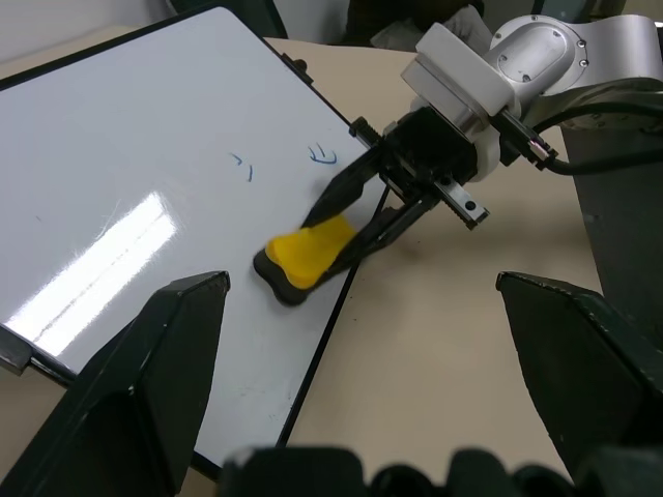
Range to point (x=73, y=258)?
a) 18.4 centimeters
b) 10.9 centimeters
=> a)
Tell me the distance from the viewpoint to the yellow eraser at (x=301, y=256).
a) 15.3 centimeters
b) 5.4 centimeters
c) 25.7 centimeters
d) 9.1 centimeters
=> c)
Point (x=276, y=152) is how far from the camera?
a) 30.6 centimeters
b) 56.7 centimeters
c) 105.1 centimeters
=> a)
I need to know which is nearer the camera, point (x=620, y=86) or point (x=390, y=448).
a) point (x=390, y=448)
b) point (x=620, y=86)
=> a)
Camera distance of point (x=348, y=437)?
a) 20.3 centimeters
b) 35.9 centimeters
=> a)
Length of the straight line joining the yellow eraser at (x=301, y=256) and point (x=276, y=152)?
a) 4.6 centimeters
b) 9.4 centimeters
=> b)
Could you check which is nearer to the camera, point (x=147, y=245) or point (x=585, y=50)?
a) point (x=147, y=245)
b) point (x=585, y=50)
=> a)
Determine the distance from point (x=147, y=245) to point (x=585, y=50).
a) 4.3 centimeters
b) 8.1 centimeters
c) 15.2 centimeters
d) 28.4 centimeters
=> d)
